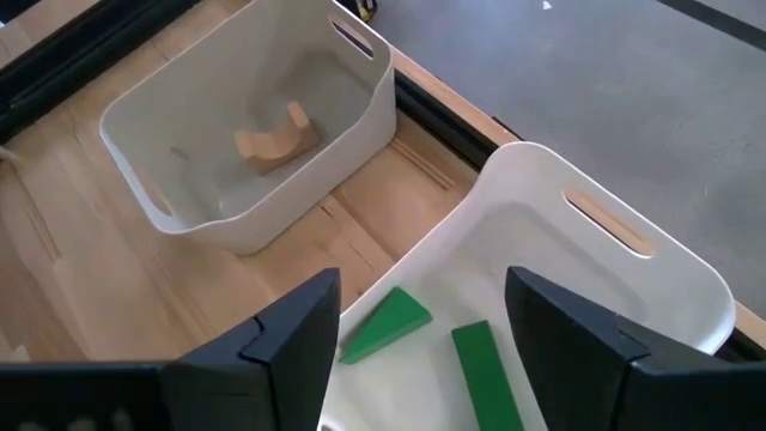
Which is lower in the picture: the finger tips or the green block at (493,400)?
the green block at (493,400)

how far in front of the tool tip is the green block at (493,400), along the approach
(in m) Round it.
0.08

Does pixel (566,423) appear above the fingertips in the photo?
no

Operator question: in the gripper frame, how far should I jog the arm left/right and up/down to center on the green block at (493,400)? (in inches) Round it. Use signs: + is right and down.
(+2, +5)

